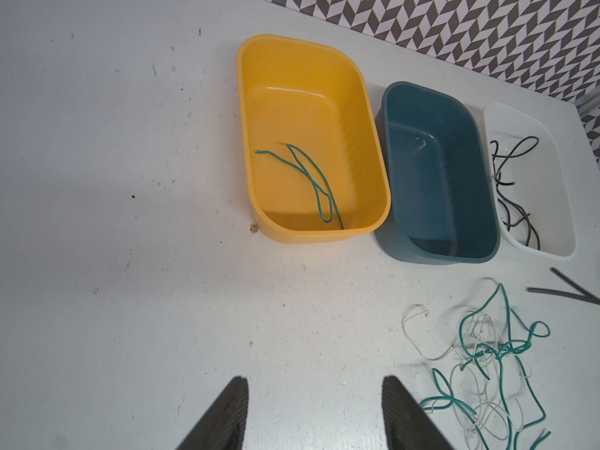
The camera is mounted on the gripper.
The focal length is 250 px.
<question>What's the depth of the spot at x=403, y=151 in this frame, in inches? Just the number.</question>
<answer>17.0</answer>
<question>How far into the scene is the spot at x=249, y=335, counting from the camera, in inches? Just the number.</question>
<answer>10.5</answer>
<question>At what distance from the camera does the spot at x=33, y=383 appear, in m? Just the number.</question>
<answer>0.206</answer>
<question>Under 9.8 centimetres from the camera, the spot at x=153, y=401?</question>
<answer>no</answer>
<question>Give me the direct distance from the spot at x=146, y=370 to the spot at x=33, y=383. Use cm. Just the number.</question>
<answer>8.0</answer>
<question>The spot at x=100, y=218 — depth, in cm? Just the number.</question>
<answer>27.2</answer>
